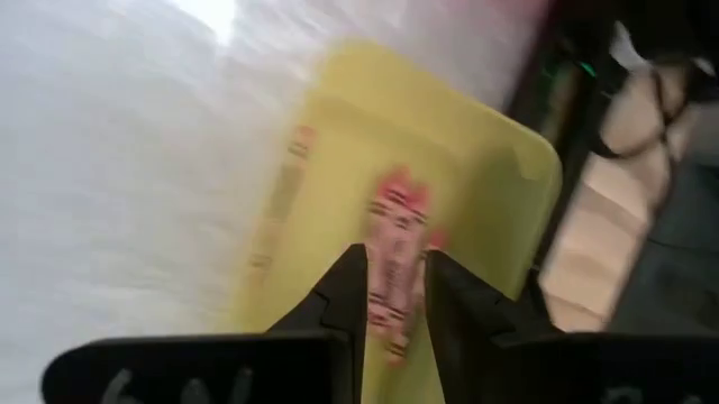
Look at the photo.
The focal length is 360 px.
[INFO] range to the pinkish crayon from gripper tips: 4.2 in
